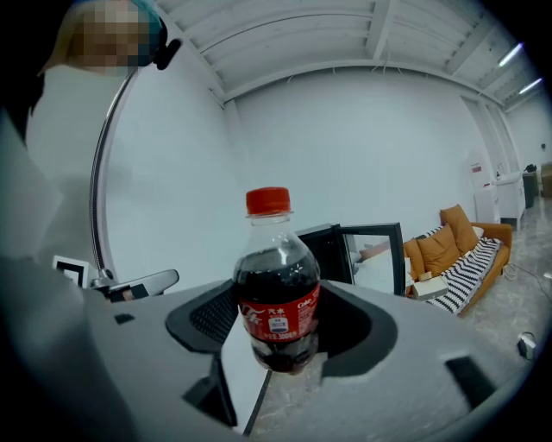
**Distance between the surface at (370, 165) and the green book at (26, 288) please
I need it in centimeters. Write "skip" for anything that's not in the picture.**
skip

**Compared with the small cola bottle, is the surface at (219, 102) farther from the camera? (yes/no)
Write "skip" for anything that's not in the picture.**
yes

